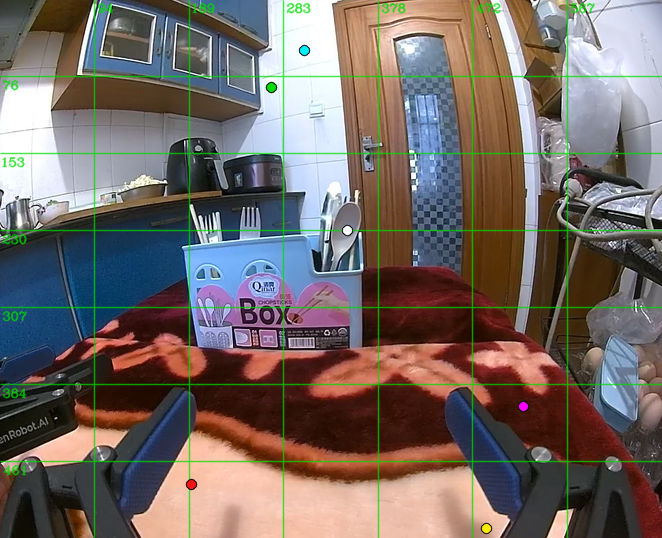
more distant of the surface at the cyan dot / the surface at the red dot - The surface at the cyan dot
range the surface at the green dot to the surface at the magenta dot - 182 cm
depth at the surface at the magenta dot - 17 cm
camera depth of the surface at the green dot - 150 cm
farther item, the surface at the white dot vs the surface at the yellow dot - The surface at the white dot
